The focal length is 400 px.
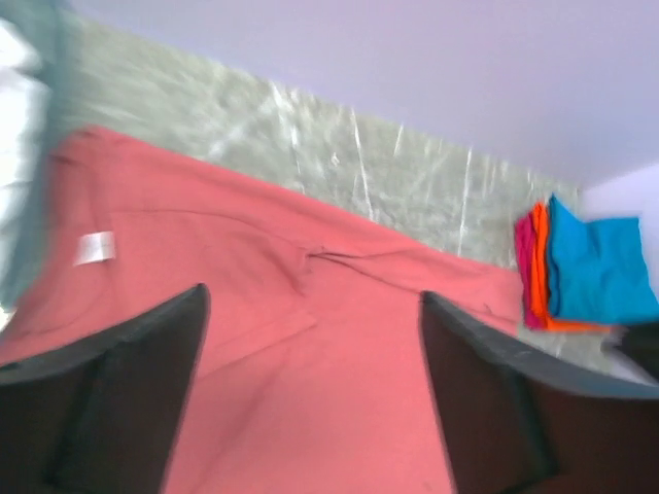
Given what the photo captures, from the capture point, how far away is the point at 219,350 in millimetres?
413

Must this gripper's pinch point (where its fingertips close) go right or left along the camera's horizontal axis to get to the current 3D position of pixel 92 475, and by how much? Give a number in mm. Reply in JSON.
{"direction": "left", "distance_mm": 42}

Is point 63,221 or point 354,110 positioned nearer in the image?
point 63,221

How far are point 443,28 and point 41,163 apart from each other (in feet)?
1.364

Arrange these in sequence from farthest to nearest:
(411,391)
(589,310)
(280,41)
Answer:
(589,310), (411,391), (280,41)

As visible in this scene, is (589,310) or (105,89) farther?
(589,310)

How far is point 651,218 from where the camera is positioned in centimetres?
75.4

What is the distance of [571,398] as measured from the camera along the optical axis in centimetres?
5.7

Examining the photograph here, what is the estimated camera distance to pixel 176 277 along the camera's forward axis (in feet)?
1.345

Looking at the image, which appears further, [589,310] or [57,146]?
[589,310]

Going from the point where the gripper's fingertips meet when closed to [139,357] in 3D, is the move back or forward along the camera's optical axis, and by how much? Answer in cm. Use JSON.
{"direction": "back", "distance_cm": 5.1}

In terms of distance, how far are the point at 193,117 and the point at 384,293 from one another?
32.0 cm

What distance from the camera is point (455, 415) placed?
0.108 metres

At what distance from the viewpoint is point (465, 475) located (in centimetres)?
10.0

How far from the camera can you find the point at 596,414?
0.051 meters

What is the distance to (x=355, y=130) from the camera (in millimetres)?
580

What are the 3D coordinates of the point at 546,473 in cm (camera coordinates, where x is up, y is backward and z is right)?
(-3.8, -6.7, 3.7)

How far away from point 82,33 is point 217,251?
0.889 ft

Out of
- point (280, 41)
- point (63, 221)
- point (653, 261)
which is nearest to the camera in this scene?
point (63, 221)

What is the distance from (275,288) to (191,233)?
4.36 inches

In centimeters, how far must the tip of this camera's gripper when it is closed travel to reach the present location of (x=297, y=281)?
32.7

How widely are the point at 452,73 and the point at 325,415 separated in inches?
17.69

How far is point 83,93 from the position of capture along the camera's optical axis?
40.9cm

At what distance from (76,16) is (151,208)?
0.222m

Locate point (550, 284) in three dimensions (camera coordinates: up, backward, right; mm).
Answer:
(-56, -639, 355)

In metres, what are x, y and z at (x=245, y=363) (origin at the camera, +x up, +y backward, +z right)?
(-0.120, -0.424, -0.087)

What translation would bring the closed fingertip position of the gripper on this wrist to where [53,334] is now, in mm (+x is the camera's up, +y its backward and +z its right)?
(-57, -199, -234)
